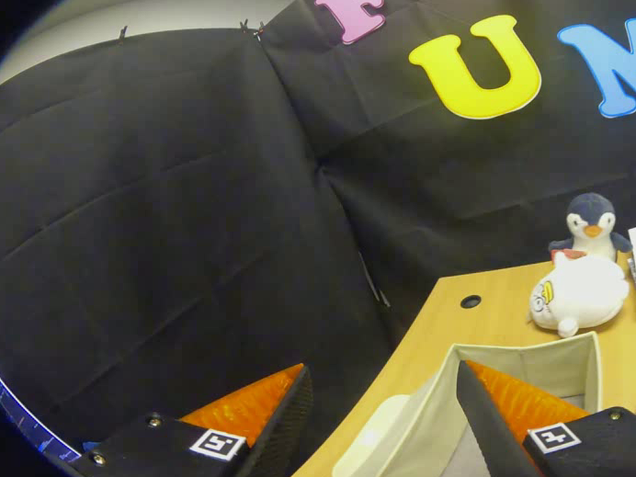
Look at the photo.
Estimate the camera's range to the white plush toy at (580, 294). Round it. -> 34 centimeters
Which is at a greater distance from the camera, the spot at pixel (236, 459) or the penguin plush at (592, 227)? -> the penguin plush at (592, 227)
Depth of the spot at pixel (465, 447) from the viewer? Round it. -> 28 centimeters
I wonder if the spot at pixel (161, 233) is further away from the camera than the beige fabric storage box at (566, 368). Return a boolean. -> true
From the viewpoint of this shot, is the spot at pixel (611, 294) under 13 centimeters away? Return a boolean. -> false
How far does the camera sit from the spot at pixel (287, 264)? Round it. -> 90 centimeters
